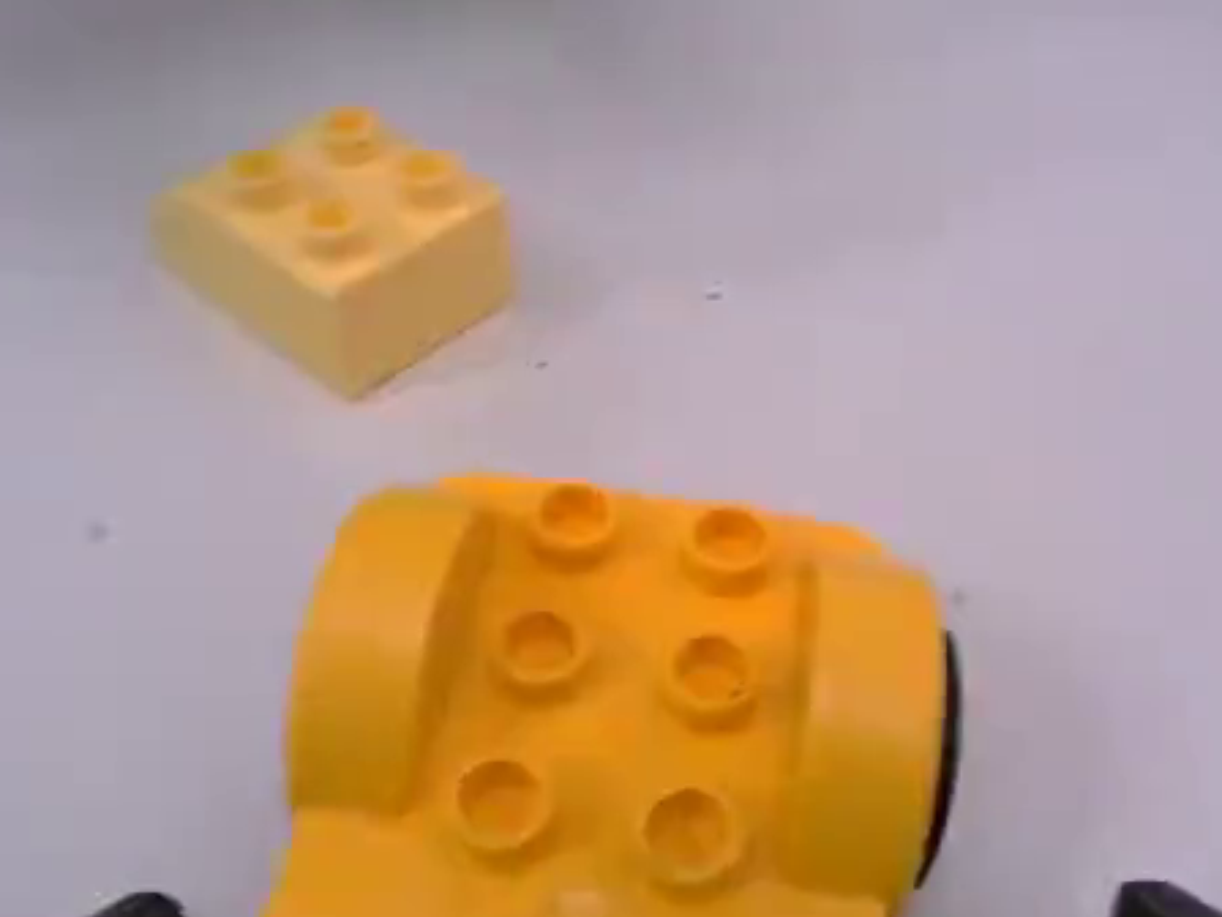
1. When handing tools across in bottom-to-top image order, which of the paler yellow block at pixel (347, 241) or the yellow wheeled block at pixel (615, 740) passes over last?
the paler yellow block
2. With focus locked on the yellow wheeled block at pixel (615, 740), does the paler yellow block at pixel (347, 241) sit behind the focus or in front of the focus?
behind the focus
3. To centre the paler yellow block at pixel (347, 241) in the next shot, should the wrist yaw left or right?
left
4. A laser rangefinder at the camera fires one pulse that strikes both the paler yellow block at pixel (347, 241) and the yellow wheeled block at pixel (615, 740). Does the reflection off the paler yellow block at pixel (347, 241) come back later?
yes
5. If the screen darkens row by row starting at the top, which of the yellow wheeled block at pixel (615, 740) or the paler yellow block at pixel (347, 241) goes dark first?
the paler yellow block
